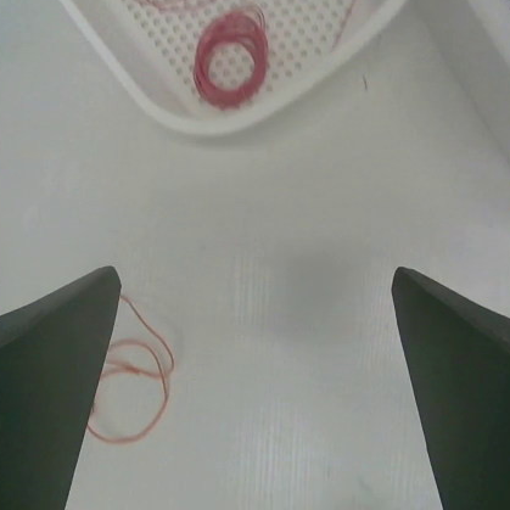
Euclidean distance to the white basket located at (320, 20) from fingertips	34 cm
